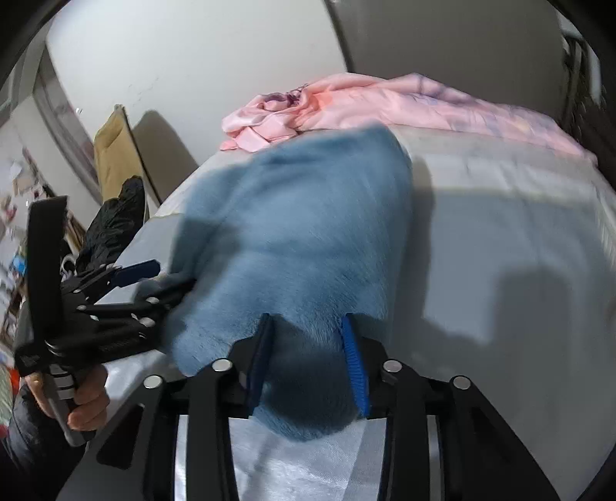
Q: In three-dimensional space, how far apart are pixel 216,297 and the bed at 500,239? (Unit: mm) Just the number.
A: 249
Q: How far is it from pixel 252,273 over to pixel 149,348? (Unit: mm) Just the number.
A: 85
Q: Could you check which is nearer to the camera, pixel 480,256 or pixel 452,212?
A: pixel 480,256
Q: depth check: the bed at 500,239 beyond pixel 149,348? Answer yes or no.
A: Yes.
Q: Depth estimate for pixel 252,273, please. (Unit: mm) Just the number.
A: 144
